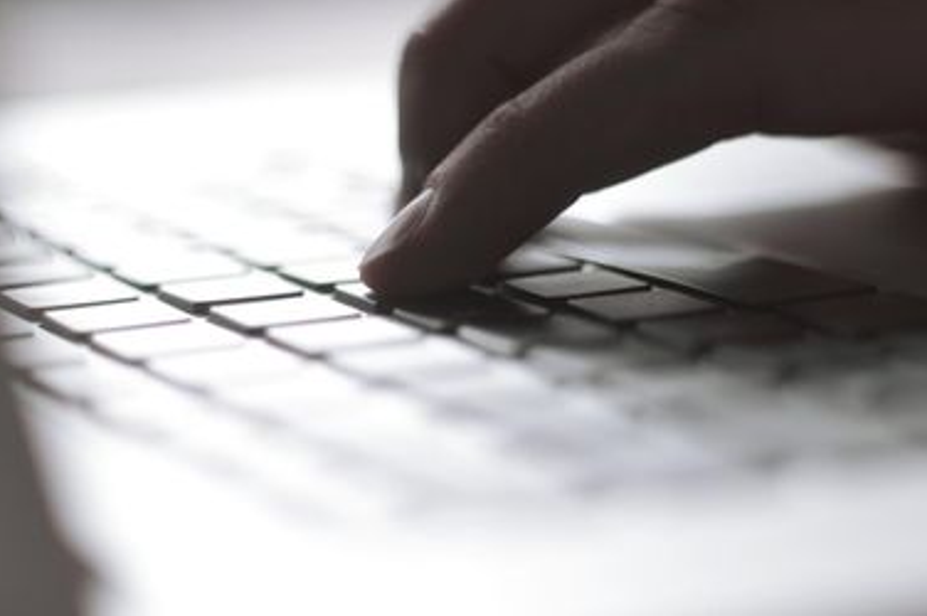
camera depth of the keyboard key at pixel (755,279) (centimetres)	38.6
